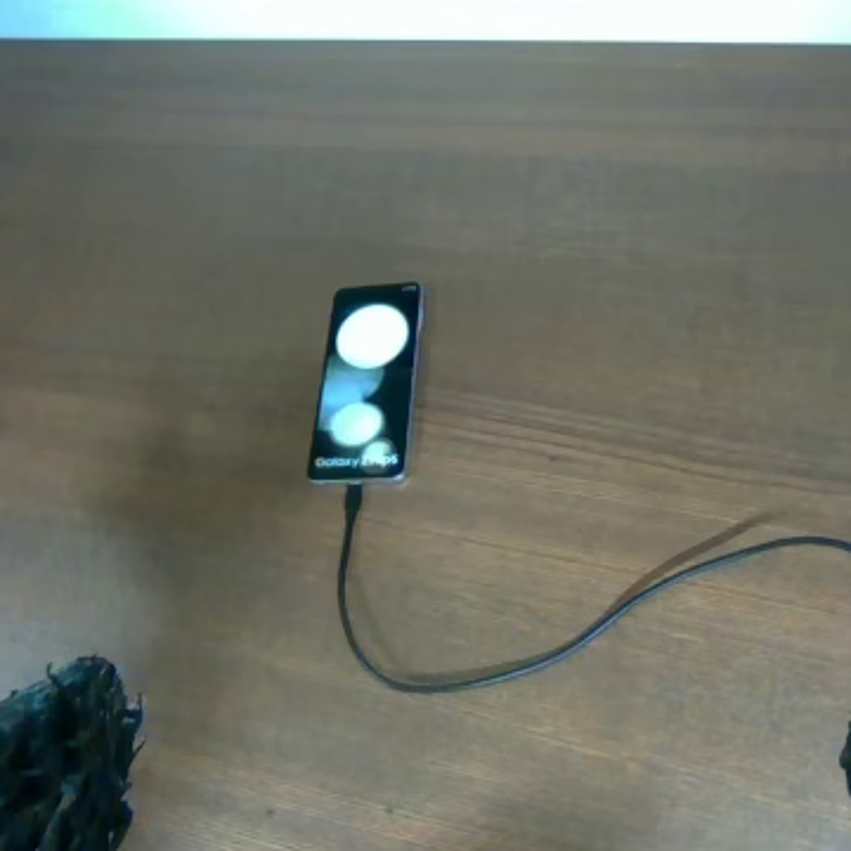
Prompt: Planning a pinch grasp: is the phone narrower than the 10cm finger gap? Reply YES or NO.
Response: YES

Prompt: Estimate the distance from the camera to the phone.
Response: About 55.8cm.

